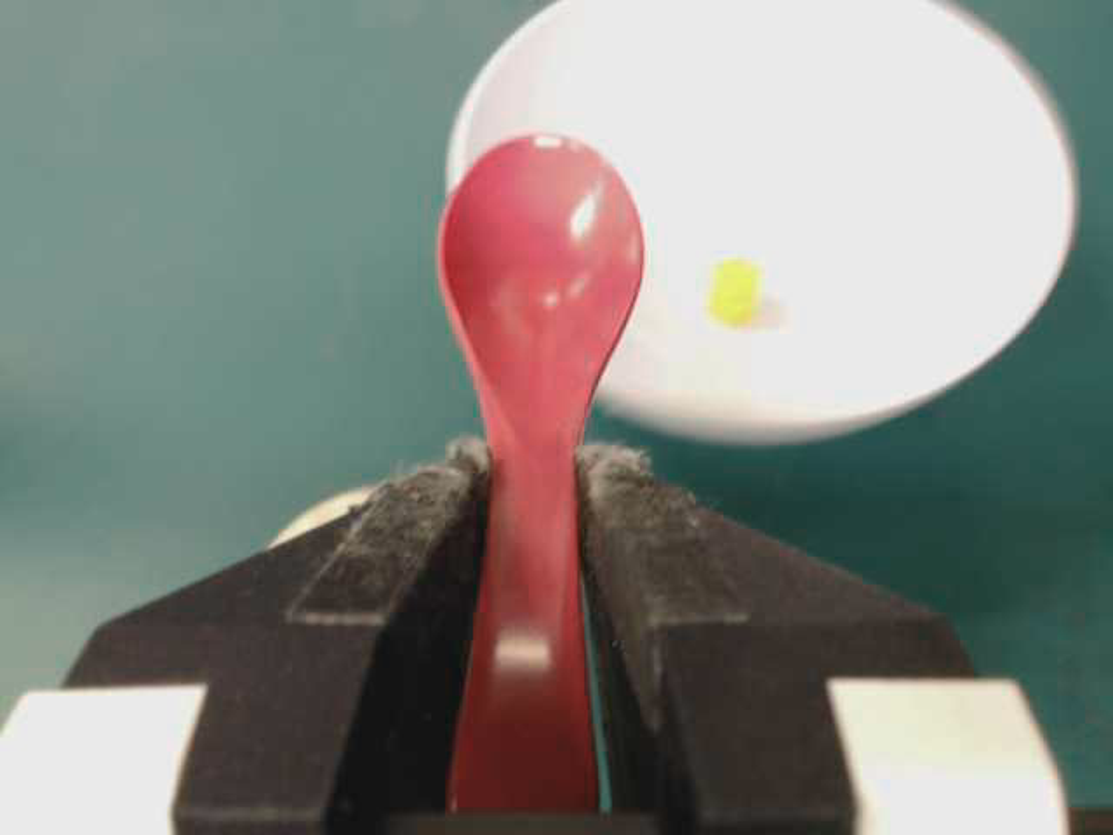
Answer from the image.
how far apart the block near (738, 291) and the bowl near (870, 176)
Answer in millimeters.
My estimate is 58 mm.
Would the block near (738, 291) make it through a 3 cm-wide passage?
yep
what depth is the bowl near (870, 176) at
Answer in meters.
Close to 0.333 m.
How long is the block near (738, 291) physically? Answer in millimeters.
19 mm.
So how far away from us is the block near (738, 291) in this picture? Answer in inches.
I'd say 12.4 in.
